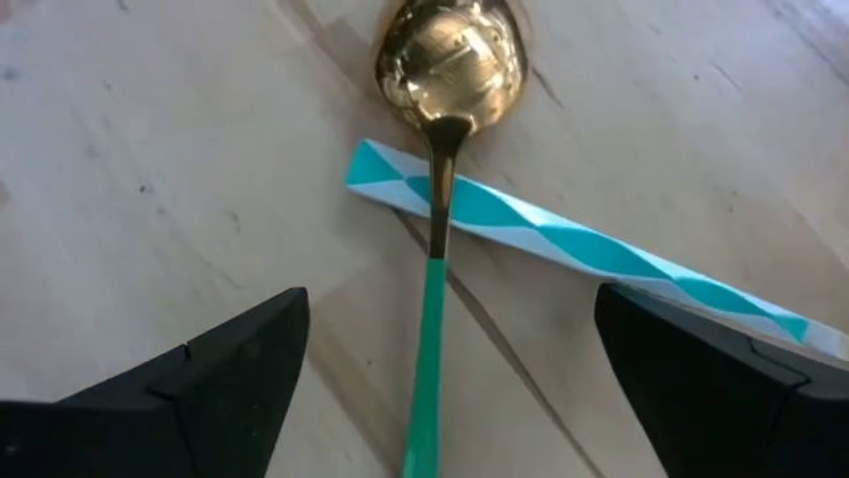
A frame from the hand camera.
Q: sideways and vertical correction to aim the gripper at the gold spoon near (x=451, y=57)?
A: In the plane normal to the approach direction, the tool must move to align with the gold spoon near (x=451, y=57) by 0.003 m to the left and 0.060 m up.
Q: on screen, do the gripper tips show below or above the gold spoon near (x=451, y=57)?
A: The gripper tips appear below the gold spoon near (x=451, y=57) in the photo.
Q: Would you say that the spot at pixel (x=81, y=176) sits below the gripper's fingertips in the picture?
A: No.
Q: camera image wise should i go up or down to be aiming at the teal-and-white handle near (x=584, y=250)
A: From the wrist cam's viewpoint, getting the tool on the teal-and-white handle near (x=584, y=250) means going up.
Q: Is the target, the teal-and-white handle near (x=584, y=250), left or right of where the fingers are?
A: With respect to the fingers, the teal-and-white handle near (x=584, y=250) is located on the right.
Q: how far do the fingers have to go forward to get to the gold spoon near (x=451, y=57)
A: The forward distance from the fingertips along the approach axis to the gold spoon near (x=451, y=57) is 0.019 m.
